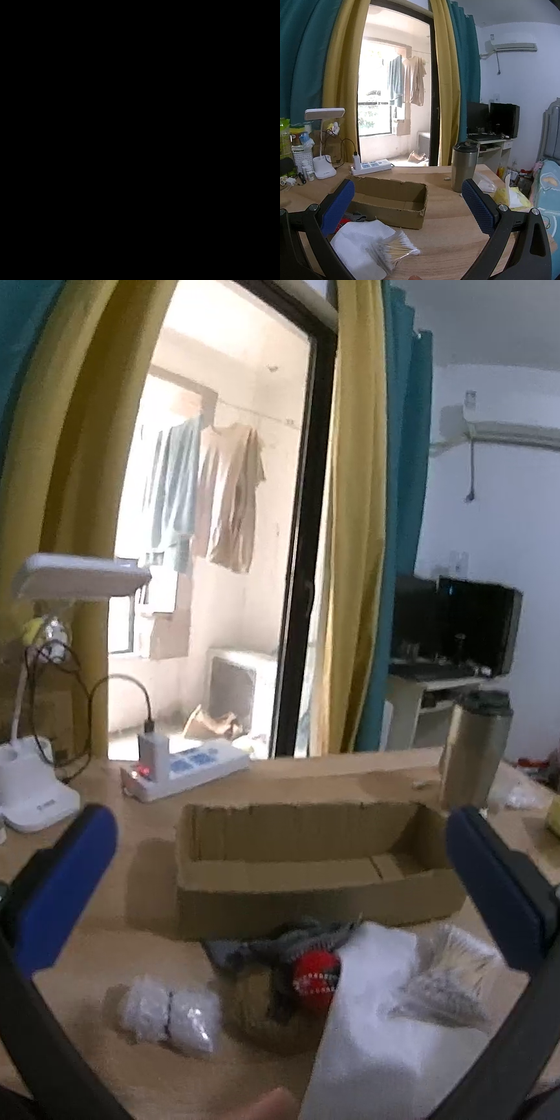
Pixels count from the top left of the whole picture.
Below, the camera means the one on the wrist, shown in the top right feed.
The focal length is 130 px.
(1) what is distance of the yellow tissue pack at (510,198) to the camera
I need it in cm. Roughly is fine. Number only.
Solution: 27
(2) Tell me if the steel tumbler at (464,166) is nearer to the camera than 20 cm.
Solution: no
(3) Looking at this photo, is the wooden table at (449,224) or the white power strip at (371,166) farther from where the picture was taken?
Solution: white power strip
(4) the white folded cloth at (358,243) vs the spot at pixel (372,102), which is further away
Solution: spot at pixel (372,102)
